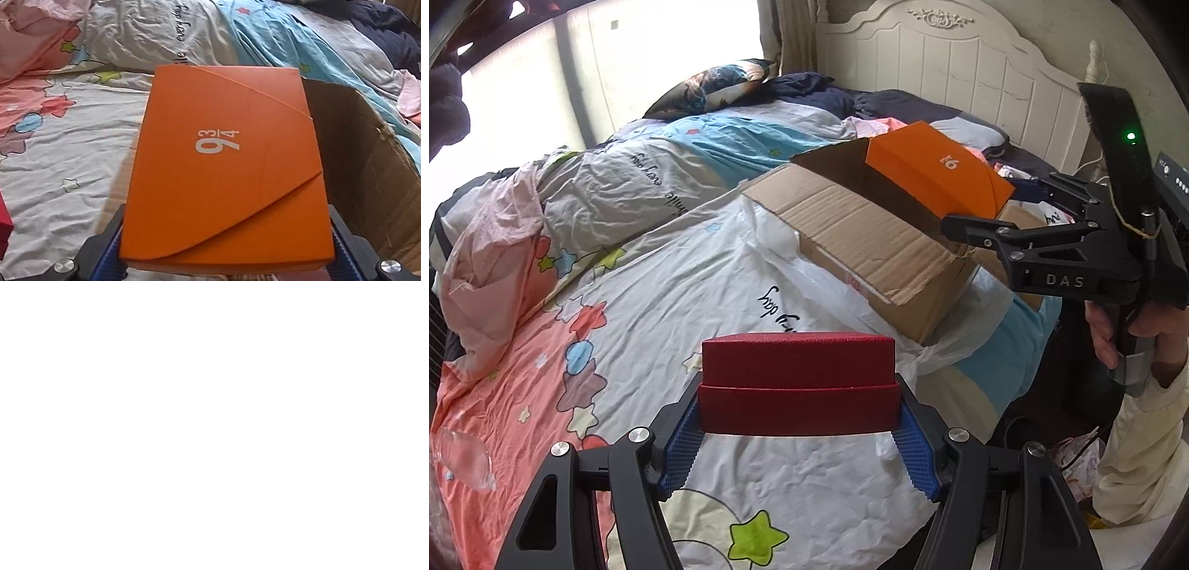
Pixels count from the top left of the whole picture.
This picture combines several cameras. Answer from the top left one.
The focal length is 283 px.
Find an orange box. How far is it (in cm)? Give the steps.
Location: (230, 166)
Edge pixels: (132, 168), (322, 172)
Apparent size = √((322 − 132)² + (172 − 168)²) = 190 px
True size ≈ 7.5 cm
Depth = focal length × true size / apparent size = 283 × 7.5 / 190 = 11.2 cm
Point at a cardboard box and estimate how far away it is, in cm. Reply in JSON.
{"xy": [374, 172], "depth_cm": 28.2}
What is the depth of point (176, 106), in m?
0.125
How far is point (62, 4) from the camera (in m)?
0.568
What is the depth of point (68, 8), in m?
0.578
